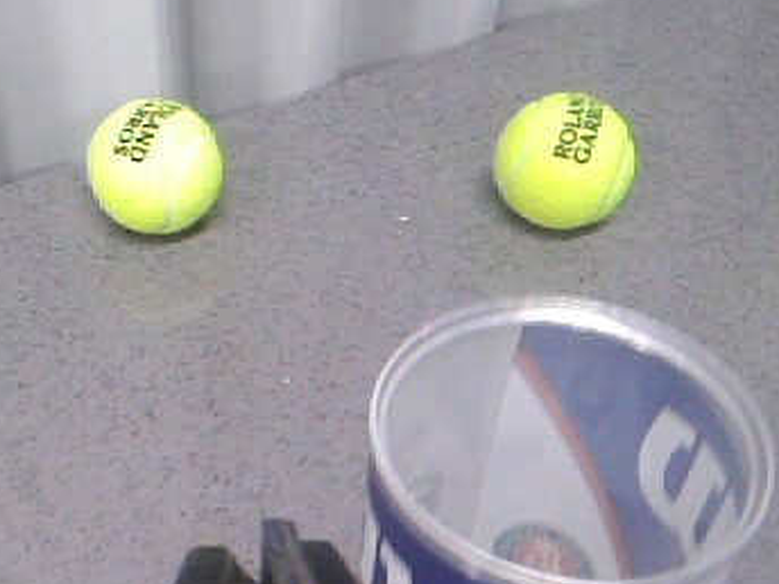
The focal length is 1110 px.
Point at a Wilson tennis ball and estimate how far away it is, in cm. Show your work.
Location: (567, 150)
Endpoints: (494, 161), (637, 161)
Size in pixels = 637 − 494 = 143 px
True size ≈ 6.7 cm
Depth = focal length × true size / size in pixels = 1110 × 6.7 / 143 = 52.0 cm
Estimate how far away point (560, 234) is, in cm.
57.1
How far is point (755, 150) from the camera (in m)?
0.619
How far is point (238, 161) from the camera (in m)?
0.618
